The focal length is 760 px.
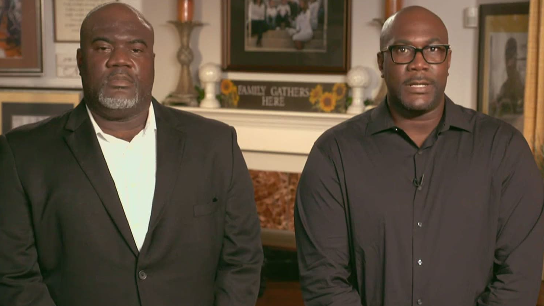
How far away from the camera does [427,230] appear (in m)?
2.04

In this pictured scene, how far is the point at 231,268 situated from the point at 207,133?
0.37 m

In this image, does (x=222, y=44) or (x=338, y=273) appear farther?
(x=222, y=44)

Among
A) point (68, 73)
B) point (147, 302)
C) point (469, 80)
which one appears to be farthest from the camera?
point (469, 80)

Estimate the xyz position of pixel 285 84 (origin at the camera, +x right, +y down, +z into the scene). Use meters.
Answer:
(0.10, -0.48, 5.38)

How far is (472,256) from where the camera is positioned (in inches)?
80.5

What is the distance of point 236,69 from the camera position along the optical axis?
555 centimetres

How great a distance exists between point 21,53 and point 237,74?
71.9 inches

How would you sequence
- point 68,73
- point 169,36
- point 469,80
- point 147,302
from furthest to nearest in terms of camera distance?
point 169,36 > point 469,80 > point 68,73 > point 147,302

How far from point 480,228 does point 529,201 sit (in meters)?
0.16

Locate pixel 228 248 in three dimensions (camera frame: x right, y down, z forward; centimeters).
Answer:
(-12, 26, 204)

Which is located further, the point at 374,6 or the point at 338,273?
the point at 374,6

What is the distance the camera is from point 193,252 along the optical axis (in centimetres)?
197

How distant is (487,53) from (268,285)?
2157 mm

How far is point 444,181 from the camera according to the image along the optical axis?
6.78ft

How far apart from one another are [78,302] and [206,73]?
359cm

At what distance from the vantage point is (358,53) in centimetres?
523

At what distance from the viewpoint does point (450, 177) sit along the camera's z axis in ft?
6.80

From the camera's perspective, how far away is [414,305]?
2026mm

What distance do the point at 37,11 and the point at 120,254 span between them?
263cm

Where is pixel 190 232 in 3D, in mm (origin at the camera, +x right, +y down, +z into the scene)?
(-213, 207, 1962)

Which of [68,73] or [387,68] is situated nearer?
[387,68]

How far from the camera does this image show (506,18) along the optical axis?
4.57 metres
